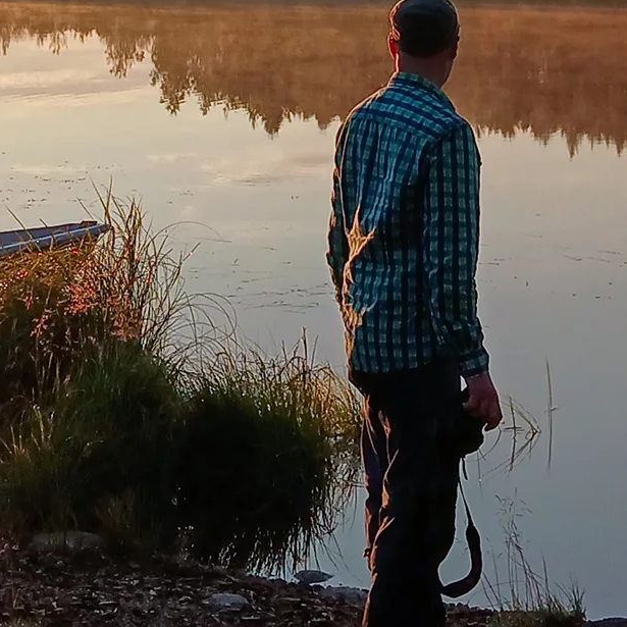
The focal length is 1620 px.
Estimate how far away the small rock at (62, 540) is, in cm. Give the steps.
Endpoints: (29, 542), (103, 542)
Physical span ≈ 31.2 cm
Span in pixels = 103 − 29 = 74 px
Distance = focal length × physical span ÷ span in pixels = 1620 × 31.2 ÷ 74 = 683.0 cm
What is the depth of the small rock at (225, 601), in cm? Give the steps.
Endpoints: (205, 601), (248, 602)
Physical span ≈ 16.5 cm
Span in pixels = √((248 − 205)² + (602 − 601)²) = 43 px
Distance = focal length × physical span ÷ span in pixels = 1620 × 16.5 ÷ 43 = 621.6 cm
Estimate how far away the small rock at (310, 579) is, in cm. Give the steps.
Endpoints: (293, 576), (332, 576)
Physical span ≈ 17.1 cm
Span in pixels = 332 − 293 = 39 px
Distance = focal length × physical span ÷ span in pixels = 1620 × 17.1 ÷ 39 = 710.3 cm
